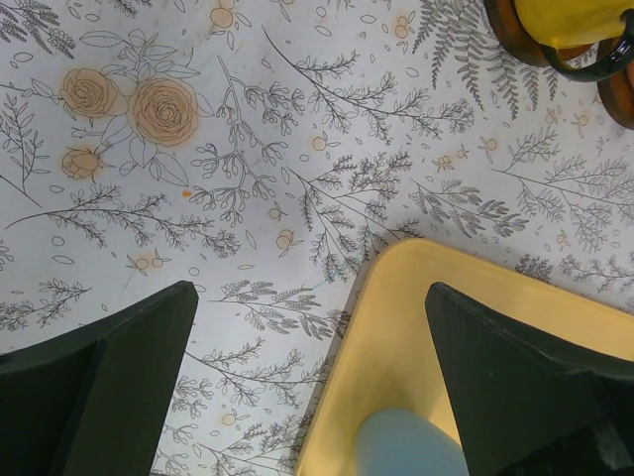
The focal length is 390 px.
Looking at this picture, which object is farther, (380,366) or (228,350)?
(380,366)

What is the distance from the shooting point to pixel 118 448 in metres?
0.095

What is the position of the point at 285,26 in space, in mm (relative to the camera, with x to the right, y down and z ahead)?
(-21, -134, 235)

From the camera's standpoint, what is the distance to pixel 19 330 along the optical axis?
226 millimetres

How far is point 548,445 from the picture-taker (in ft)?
0.244

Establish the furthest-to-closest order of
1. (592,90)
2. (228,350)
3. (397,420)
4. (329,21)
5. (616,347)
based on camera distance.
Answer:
(616,347)
(592,90)
(397,420)
(228,350)
(329,21)

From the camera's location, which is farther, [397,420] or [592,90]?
[592,90]

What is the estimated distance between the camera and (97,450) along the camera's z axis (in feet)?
0.282

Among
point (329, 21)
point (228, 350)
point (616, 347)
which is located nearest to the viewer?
point (329, 21)

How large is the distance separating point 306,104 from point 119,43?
11.2cm

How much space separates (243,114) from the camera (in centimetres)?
23.8

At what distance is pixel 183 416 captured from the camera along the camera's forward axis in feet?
0.861

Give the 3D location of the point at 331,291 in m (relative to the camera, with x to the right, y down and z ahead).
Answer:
(0.008, 0.034, 0.275)

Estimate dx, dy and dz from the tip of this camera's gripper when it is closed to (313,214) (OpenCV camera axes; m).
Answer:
(0.000, -0.038, 0.112)

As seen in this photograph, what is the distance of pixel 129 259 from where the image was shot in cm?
23.5

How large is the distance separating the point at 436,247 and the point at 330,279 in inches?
3.17

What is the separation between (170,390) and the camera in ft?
0.423

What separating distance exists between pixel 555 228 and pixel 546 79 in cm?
11.8

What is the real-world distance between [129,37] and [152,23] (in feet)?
0.049

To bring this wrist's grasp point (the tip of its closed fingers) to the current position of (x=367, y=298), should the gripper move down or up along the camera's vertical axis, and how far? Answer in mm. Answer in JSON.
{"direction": "down", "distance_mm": 21}

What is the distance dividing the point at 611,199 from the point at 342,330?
0.857 feet

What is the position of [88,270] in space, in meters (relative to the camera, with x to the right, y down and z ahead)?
(-0.139, 0.016, 0.230)

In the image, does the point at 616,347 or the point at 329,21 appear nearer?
the point at 329,21

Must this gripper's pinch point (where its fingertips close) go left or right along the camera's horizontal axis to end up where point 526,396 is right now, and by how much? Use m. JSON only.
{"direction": "right", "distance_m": 0.048}

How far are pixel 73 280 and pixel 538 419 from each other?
245 millimetres

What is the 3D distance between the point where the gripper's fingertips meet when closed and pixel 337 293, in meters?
0.129

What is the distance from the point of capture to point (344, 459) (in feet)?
0.984
